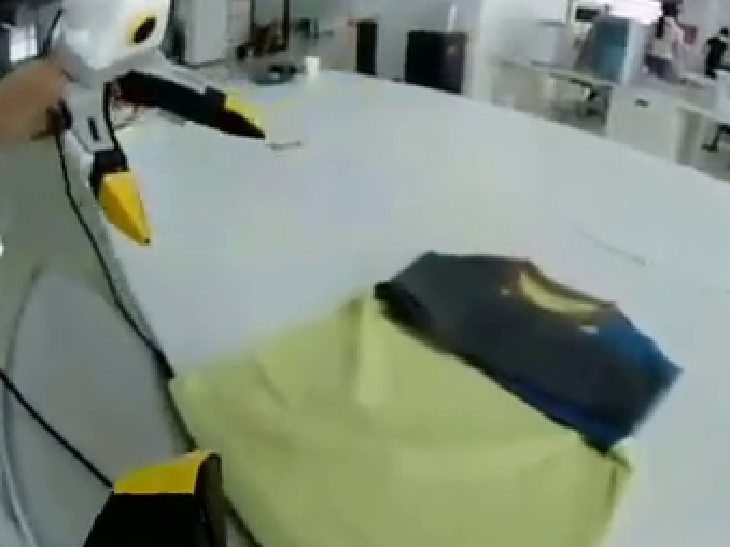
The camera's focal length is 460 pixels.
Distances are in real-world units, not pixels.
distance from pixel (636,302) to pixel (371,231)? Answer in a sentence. It's about 14.7 inches.
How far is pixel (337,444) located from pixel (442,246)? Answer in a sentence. It's about 13.4 inches.
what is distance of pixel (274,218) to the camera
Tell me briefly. Looks like 27.4 inches.
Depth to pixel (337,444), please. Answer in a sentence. I'd estimate 13.7 inches.
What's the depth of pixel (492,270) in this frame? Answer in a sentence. I'd estimate 21.3 inches.
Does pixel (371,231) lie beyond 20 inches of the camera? Yes.
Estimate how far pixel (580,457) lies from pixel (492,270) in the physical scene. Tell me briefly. approx 10.9 inches
